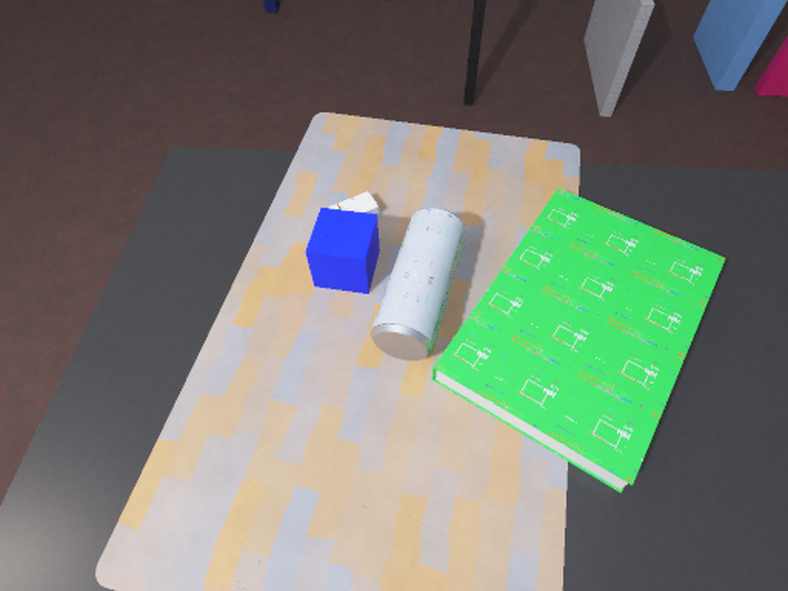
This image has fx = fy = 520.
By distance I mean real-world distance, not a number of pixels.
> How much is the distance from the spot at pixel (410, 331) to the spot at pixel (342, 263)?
9.2 cm
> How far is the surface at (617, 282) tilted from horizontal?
0 degrees
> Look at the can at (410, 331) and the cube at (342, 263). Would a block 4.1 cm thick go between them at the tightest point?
nope
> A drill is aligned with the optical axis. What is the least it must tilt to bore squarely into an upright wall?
56 degrees
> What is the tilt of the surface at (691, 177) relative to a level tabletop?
0 degrees
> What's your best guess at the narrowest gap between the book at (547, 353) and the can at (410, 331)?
0.7 cm
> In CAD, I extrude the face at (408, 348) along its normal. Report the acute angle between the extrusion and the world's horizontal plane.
0 degrees
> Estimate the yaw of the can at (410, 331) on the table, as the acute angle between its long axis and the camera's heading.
18 degrees
